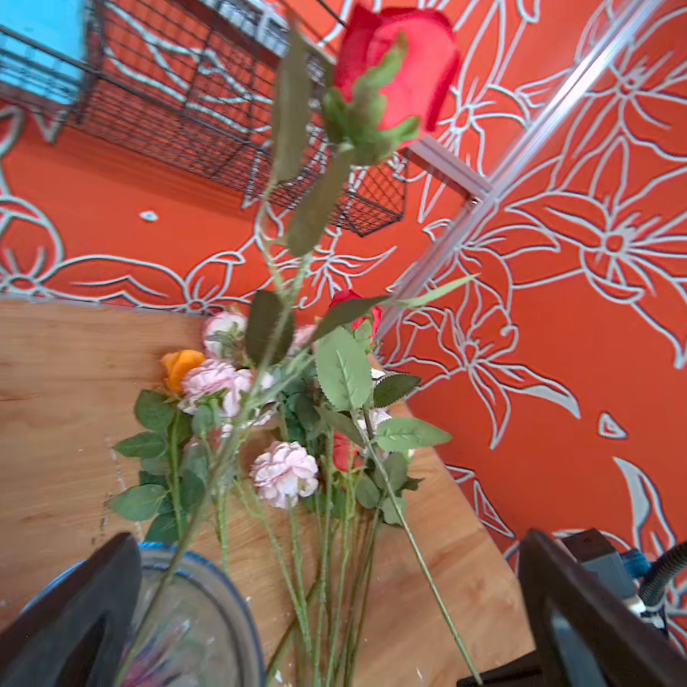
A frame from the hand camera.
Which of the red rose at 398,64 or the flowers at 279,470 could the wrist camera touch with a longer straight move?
The flowers.
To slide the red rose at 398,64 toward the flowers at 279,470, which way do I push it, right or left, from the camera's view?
Left.
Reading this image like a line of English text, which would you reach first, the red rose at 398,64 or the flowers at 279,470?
The flowers.
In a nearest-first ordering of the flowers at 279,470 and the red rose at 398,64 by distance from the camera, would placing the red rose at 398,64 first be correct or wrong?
Correct.
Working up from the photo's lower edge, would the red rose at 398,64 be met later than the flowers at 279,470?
Yes.
